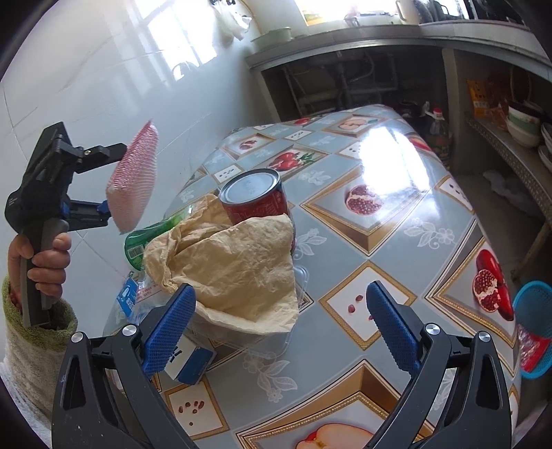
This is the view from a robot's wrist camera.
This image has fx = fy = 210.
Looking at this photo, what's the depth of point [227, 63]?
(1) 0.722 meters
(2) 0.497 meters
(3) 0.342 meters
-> 1
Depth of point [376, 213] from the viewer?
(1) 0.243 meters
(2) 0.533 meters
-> 1
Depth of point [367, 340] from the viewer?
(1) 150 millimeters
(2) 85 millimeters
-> 1
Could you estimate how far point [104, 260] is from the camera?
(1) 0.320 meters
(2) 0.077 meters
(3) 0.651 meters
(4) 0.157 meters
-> 1
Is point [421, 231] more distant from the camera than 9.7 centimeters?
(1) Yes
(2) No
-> 1
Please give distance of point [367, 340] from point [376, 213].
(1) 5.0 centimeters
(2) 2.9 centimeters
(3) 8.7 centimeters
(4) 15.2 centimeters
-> 4
